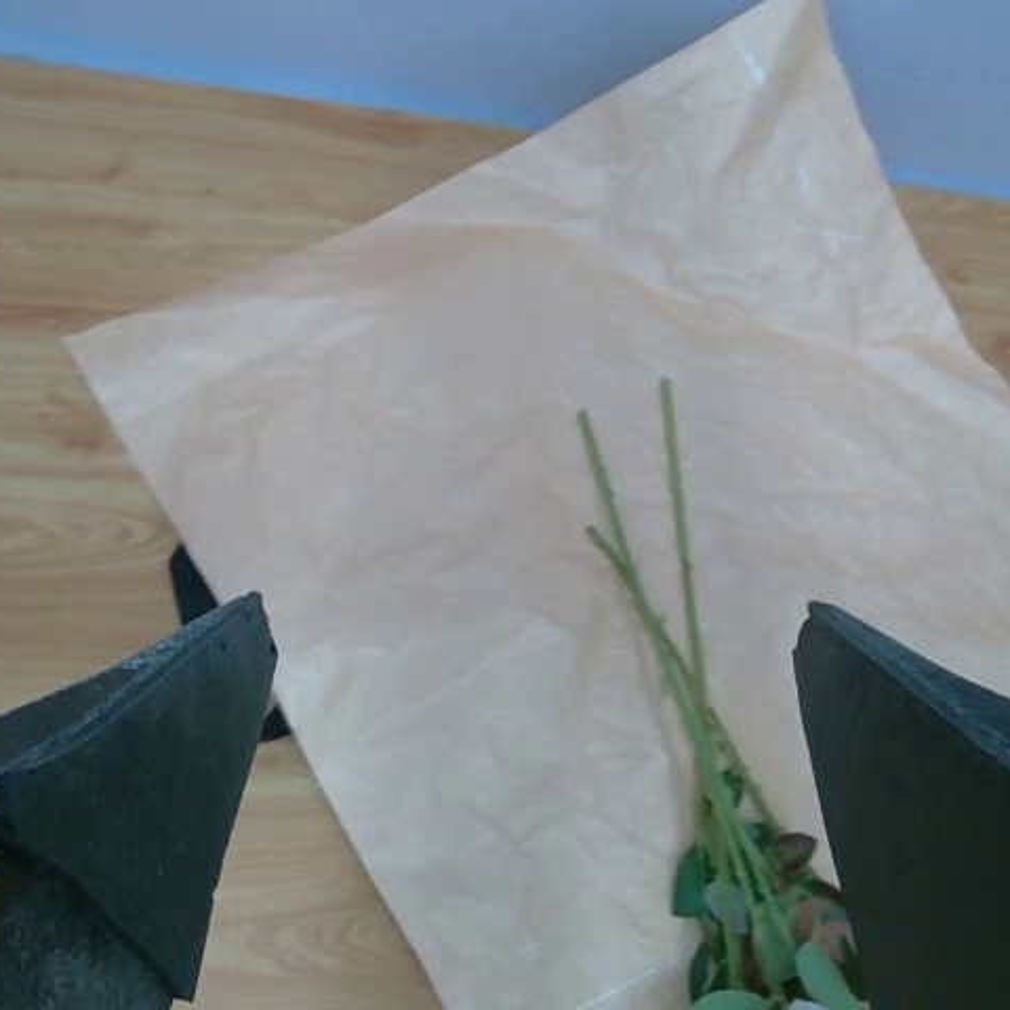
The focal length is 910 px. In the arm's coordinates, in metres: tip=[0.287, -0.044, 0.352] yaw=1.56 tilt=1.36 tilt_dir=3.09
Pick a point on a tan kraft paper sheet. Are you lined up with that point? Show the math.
Tan kraft paper sheet: pixel (344, 400)
Going straight down, the gripper lands at: (404, 847)
Error right in the picture ~ -0.054 m
Error up in the picture ~ 0.246 m
Picture right, in the arm's axes = (cos(yaw), sin(yaw)) = (cos(1.56), sin(1.56)) = (0.011, 1.000)
Picture up, in the arm's axes = (-sin(yaw), cos(yaw)) = (-1.000, 0.011)
Move = error right * picture right + error up * picture up = -0.054 * (0.011, 1.000) + 0.246 * (-1.000, 0.011) = (-0.247, -0.051) m
New position = tip + move = (0.287, -0.044) + (-0.247, -0.051) = (0.040, -0.095) m
Distance to move = sqrt((-0.247)**2 + (-0.051)**2) = 0.252 m
Lined up (within 0.02 m)? 0.252 >= 0.02, so no
